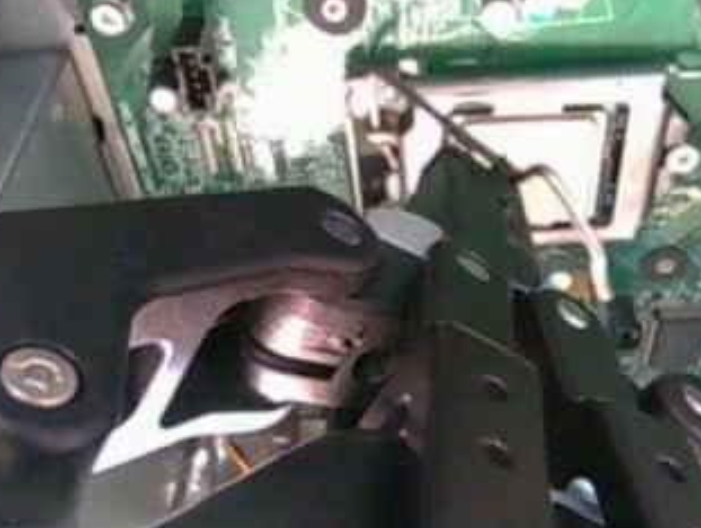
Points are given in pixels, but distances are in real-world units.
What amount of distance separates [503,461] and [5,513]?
0.142 ft

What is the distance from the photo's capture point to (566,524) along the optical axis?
9.0cm

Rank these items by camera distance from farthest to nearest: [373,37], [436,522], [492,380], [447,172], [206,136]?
[206,136] > [373,37] > [447,172] > [492,380] > [436,522]

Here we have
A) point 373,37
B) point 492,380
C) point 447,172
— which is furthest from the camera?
point 373,37

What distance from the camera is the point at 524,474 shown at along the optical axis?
81mm

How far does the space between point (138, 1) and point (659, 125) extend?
11.1cm

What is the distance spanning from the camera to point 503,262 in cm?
13.0

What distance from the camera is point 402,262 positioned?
0.399ft

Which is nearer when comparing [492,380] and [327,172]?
[492,380]

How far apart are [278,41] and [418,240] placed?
0.240ft

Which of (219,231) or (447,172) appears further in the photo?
(447,172)

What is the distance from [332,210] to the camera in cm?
11.6

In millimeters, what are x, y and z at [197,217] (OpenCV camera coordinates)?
(-17, -5, 102)

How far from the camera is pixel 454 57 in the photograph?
184mm

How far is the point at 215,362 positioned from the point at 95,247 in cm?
2.7

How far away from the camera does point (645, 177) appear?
19.9 cm

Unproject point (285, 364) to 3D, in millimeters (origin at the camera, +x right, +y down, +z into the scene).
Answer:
(-8, 13, 114)

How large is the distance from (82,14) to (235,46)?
0.03m

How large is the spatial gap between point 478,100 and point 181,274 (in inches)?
4.23

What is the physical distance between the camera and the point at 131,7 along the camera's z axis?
0.587 ft

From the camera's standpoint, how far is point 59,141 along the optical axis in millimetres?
194

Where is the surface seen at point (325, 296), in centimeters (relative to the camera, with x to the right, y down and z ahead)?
(-0.3, 0.4, 11.0)
